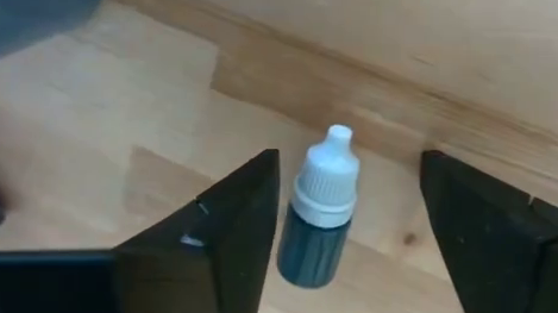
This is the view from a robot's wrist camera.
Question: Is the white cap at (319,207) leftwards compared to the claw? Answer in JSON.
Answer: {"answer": true}

